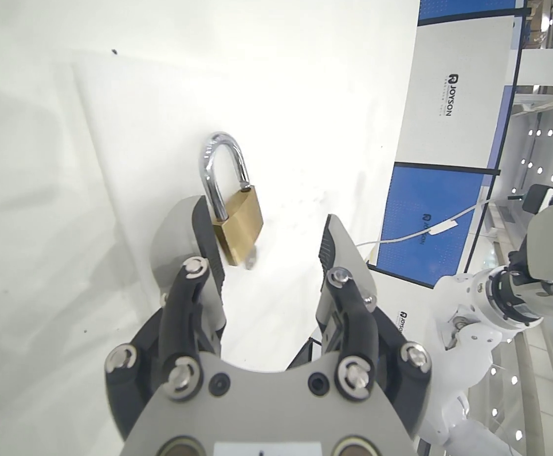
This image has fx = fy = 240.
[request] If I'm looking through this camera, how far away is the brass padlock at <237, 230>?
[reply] 0.145m
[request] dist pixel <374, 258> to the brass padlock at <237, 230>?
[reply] 3.495m
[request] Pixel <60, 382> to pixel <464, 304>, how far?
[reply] 0.402m
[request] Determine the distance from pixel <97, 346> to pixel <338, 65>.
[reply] 0.292m
